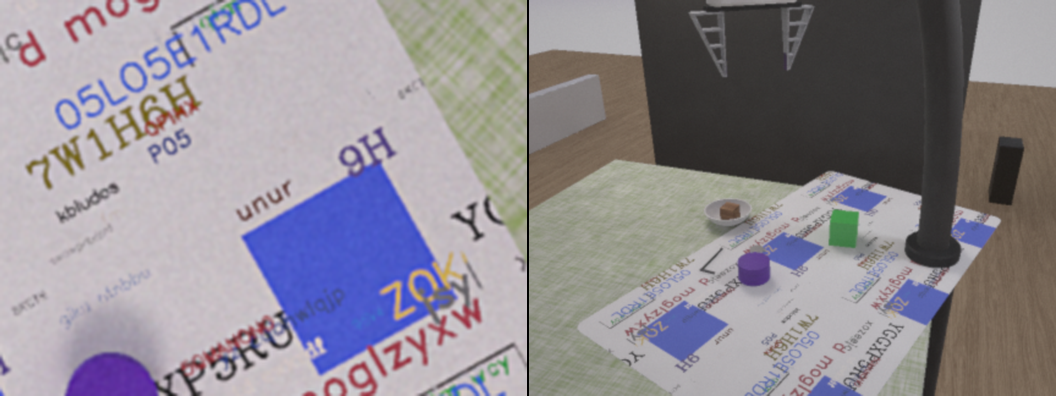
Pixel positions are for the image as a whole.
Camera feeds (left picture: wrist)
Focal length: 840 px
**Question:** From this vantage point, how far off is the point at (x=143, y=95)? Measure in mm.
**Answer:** Approx. 456 mm

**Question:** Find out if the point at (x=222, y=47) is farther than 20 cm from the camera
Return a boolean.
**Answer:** True

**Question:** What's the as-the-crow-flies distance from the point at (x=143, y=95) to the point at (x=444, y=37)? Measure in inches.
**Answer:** Approx. 6.5 in

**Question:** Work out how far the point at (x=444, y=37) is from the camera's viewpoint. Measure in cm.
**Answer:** Approx. 48.9 cm

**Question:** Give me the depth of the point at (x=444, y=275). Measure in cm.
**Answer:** Approx. 48.0 cm

